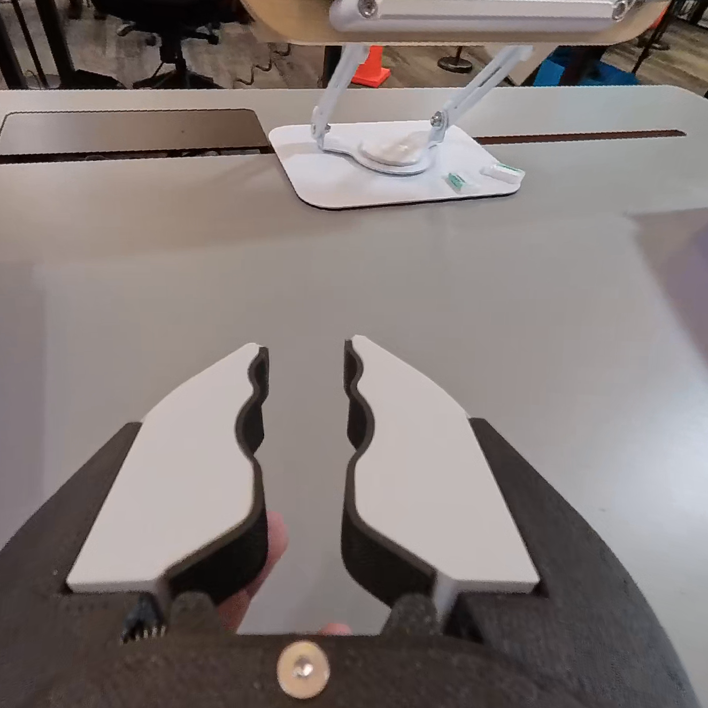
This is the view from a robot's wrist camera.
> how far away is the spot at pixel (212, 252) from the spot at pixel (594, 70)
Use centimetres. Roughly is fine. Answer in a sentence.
The direct distance between the spot at pixel (594, 70) and the spot at pixel (212, 252) works out to 307 cm.
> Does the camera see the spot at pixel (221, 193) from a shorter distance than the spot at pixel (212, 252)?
No.
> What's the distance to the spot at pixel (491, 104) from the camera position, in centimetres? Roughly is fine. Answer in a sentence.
Relative to the camera, the spot at pixel (491, 104) sits at a depth of 61 cm.
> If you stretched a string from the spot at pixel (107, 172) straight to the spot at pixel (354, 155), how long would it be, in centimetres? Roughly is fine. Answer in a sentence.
The spot at pixel (354, 155) lies at a distance from the spot at pixel (107, 172) of about 23 cm.
